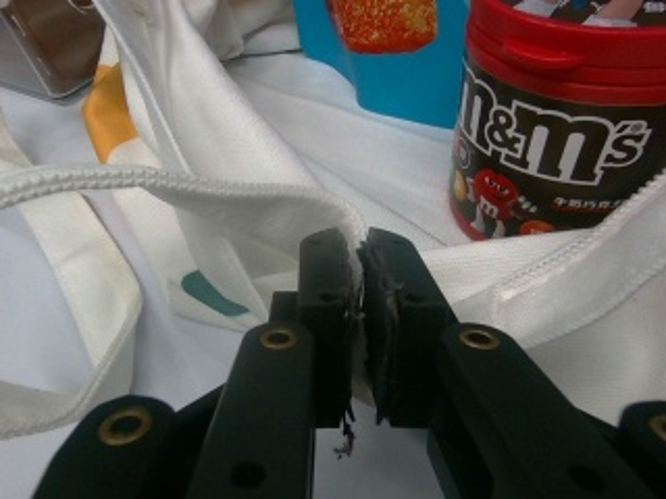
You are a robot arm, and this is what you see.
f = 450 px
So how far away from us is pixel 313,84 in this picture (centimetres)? approximately 23.1 centimetres
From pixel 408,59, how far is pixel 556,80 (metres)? approximately 0.093 metres
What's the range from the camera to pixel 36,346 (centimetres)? approximately 14.3 centimetres
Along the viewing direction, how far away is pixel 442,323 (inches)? approximately 3.0 inches
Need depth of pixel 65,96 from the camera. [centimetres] approximately 25.5 centimetres
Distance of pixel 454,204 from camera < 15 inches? yep
